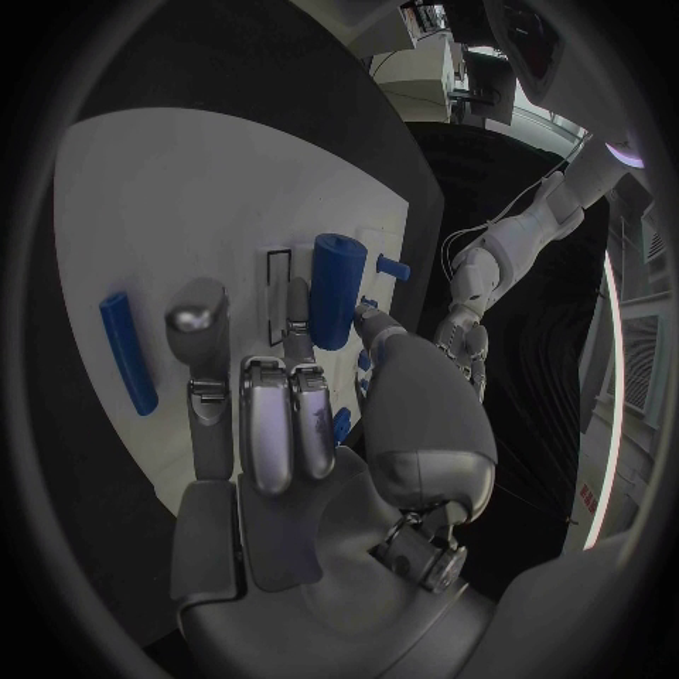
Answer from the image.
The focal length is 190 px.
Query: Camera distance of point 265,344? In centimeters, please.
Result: About 14.2 centimeters.
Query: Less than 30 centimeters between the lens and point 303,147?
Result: Yes.
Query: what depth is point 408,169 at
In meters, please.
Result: About 0.252 meters.
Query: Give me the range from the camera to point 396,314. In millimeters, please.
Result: About 396 millimeters.
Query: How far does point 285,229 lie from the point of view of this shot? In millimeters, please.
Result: About 125 millimeters.
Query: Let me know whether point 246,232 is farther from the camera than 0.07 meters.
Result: Yes.
